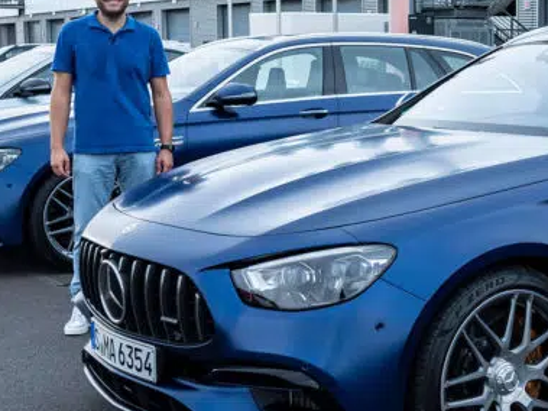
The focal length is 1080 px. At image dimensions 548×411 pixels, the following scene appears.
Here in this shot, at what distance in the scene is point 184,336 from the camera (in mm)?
3301

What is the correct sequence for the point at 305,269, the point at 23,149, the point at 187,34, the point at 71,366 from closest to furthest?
the point at 305,269 < the point at 71,366 < the point at 23,149 < the point at 187,34

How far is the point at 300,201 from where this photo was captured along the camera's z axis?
3419mm

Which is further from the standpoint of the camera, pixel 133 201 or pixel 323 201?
pixel 133 201

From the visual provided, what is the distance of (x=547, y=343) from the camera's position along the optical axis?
3.51 m

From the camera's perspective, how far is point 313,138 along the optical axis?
4.47 meters

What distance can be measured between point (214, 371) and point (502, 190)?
1.06m

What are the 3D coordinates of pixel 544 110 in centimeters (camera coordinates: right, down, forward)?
(106, -37, 416)

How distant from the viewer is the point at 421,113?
469cm

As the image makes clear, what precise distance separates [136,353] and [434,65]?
5.00 meters

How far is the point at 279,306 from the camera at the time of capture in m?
3.13

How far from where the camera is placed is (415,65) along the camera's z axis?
7.89m

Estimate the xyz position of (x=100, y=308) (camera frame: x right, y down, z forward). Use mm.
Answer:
(-580, 349, 3764)

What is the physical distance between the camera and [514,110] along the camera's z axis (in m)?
4.28

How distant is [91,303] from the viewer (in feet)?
12.6

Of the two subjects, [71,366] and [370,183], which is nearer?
[370,183]

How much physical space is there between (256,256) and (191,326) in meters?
0.30

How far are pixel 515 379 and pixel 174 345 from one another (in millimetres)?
1078

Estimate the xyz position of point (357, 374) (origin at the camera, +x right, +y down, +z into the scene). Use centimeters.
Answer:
(24, 48, 310)

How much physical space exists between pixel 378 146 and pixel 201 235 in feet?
3.08

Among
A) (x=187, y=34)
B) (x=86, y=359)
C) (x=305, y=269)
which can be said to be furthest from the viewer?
(x=187, y=34)

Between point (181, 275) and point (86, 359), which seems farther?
point (86, 359)

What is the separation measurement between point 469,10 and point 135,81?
2516 centimetres
